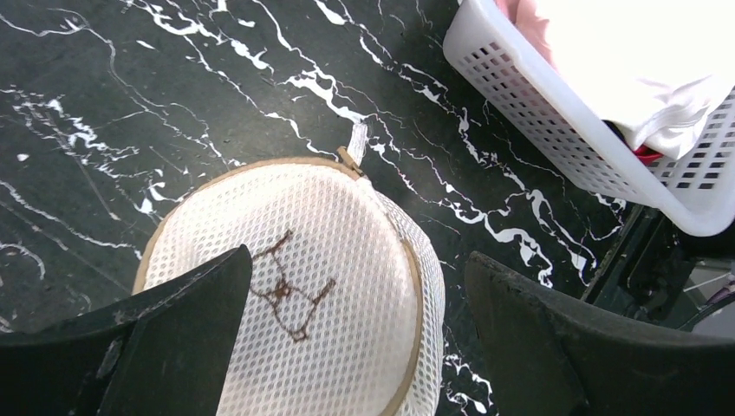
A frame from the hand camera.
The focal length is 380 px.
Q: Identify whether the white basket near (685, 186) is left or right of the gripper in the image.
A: It's right for the white basket near (685, 186).
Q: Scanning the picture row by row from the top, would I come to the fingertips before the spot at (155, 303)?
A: Yes.
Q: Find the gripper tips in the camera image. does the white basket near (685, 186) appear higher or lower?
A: The white basket near (685, 186) is higher in the camera image.
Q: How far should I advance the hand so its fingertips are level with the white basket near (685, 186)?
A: That'd be 121 millimeters.
